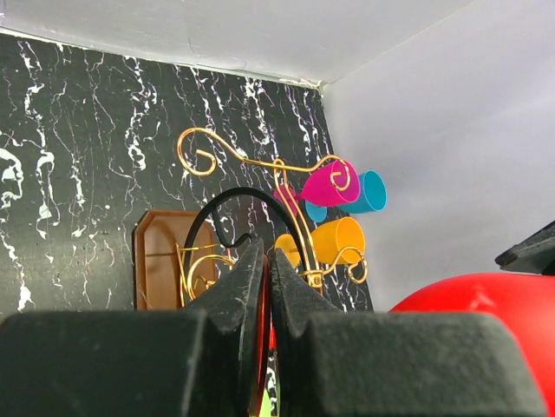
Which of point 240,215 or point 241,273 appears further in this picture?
point 240,215

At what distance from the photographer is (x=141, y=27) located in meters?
0.546

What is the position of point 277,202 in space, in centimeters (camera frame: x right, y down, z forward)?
(0.8, -0.9, 38.7)

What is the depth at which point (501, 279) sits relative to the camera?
0.159 metres

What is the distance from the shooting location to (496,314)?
0.141 m

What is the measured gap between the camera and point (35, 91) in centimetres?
47.1

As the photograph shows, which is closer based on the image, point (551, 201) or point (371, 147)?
point (551, 201)

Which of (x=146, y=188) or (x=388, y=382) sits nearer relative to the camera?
(x=388, y=382)

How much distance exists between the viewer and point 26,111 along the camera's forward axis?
458 millimetres

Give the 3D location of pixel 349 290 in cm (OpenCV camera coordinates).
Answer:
(19.2, 19.6, 83.6)

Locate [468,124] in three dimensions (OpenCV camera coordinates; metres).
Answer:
(0.419, -0.182, 0.714)

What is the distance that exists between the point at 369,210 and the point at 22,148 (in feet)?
1.927

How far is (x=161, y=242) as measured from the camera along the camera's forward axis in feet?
1.753

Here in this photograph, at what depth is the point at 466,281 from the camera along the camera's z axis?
0.160m

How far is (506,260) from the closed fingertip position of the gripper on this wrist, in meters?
0.169

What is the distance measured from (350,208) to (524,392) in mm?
700

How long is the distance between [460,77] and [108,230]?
750 mm

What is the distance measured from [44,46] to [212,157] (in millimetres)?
300

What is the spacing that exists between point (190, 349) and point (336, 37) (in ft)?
2.708

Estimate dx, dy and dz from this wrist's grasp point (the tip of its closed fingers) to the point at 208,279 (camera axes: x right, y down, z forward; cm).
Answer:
(-10.5, 9.8, 43.0)

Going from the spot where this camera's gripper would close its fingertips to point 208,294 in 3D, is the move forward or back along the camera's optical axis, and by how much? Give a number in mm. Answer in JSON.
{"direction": "back", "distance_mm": 59}

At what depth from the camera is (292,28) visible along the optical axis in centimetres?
66.7

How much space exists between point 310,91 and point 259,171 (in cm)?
32.1

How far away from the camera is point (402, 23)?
73.6cm

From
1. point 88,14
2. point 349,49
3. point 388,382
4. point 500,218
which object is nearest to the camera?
point 388,382

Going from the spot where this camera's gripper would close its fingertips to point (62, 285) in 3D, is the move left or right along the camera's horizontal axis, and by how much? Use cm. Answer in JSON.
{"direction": "left", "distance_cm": 27.4}

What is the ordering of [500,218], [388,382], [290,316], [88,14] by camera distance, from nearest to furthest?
1. [388,382]
2. [290,316]
3. [88,14]
4. [500,218]
